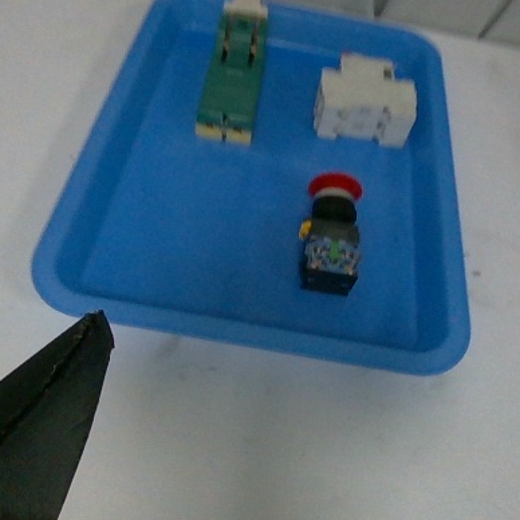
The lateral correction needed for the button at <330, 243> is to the right.
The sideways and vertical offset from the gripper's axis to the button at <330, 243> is 30 mm to the right and 123 mm down.
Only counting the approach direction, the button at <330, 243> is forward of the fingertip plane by 208 mm.
